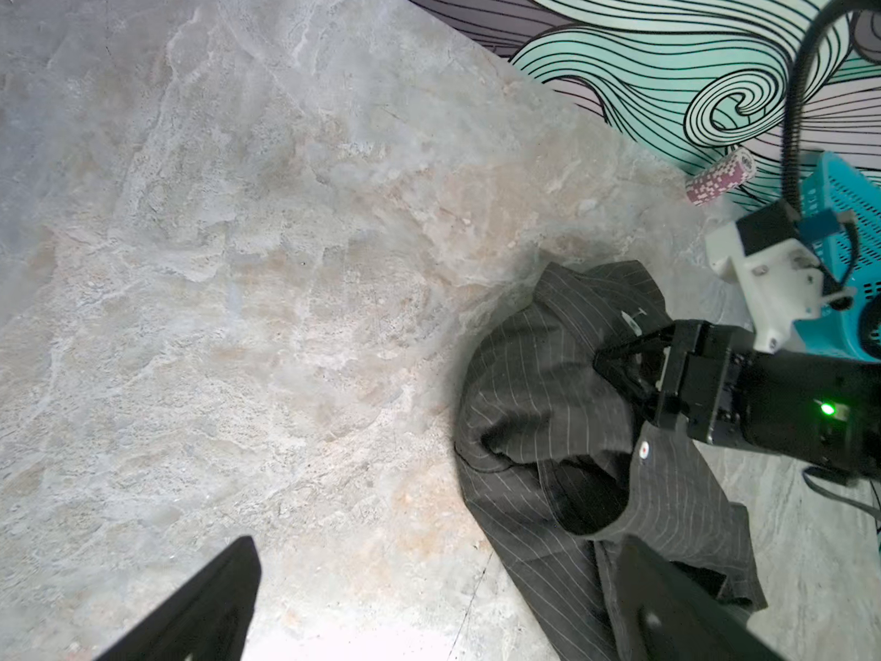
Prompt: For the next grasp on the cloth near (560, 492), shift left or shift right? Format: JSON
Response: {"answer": "right"}

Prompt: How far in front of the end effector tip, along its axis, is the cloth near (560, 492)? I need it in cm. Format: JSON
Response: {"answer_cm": 16.4}

